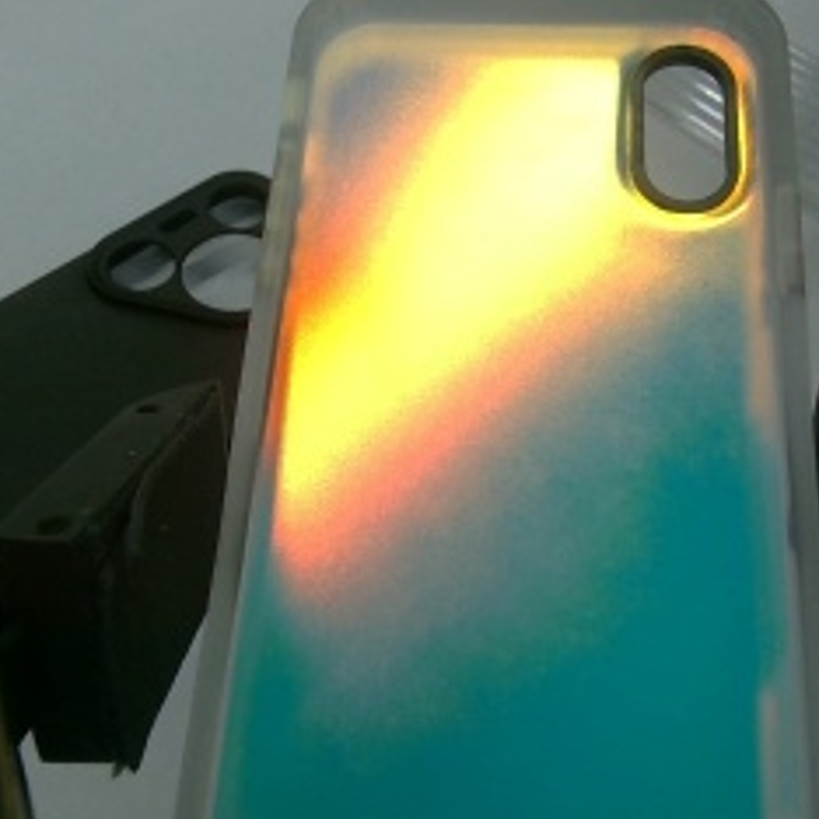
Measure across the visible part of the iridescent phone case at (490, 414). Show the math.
Physical span ≈ 6.5 cm
Endpoints: (240, 416), (807, 413)
Span in the image = sqrt((807 - 240)^2 + (416 - 413)^2) = 567 px
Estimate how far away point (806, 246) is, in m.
0.266
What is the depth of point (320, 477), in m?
0.085
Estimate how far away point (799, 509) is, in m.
0.083
